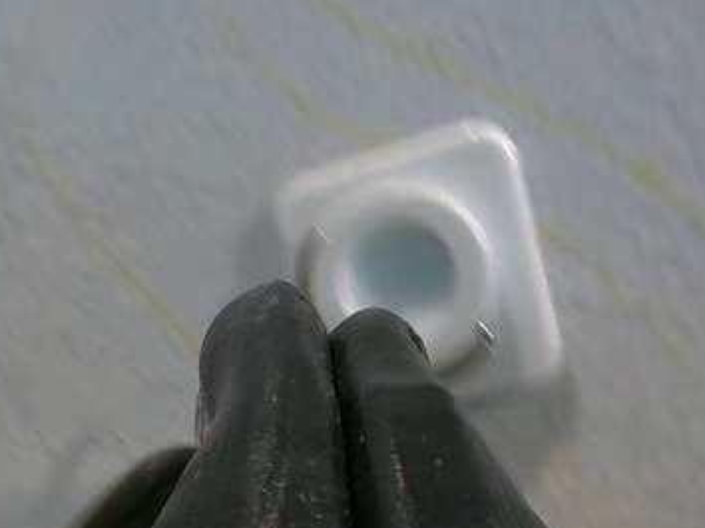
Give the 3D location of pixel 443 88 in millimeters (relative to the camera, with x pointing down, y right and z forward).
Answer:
(-28, 14, 135)

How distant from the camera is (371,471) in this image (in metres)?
0.066

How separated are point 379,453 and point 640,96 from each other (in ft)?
0.268

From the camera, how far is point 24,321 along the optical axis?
167 millimetres

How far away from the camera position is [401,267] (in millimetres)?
133

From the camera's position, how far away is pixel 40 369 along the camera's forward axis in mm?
165

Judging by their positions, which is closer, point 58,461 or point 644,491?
point 644,491

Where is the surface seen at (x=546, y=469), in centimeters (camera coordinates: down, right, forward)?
(3.2, 3.0, 12.9)

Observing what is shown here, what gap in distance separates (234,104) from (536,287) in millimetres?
64

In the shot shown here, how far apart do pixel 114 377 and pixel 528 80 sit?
94 millimetres

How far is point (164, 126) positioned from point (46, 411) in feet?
0.212

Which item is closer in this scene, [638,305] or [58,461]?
[638,305]

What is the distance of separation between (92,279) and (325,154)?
56mm

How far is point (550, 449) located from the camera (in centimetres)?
12.9

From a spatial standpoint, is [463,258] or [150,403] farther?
[150,403]

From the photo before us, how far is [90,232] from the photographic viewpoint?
16.1cm

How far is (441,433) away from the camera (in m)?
0.071

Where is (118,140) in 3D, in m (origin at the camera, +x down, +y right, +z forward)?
(-0.024, -0.046, 0.159)

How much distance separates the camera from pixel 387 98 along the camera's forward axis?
0.138 meters

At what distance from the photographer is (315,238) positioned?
0.141m

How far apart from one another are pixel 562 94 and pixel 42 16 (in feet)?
0.344
